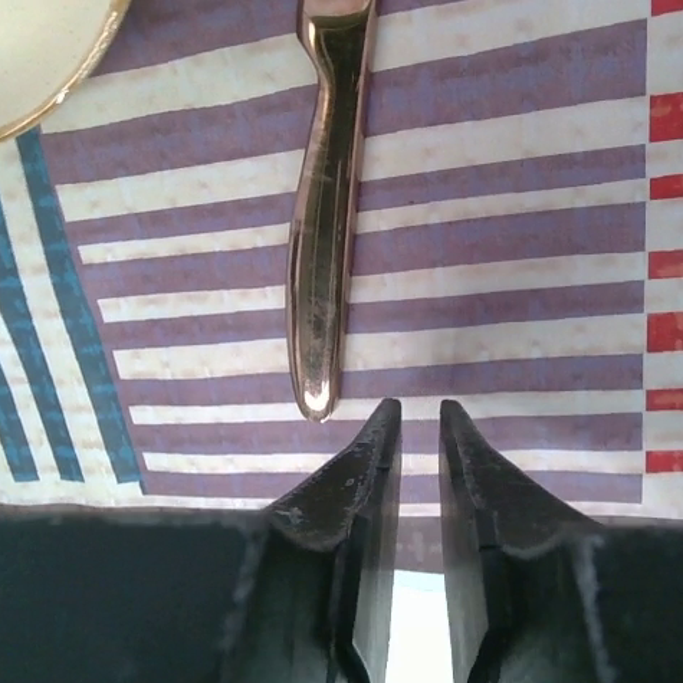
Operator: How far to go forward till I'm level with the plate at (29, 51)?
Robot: The plate at (29, 51): 65 millimetres.
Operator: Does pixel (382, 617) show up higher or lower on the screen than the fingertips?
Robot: Pixel (382, 617) is lower in the image.
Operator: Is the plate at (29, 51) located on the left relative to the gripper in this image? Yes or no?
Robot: Yes.
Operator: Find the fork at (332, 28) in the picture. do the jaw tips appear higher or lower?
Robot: In the picture, the jaw tips appear lower than the fork at (332, 28).
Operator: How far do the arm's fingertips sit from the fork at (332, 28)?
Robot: 97 millimetres.
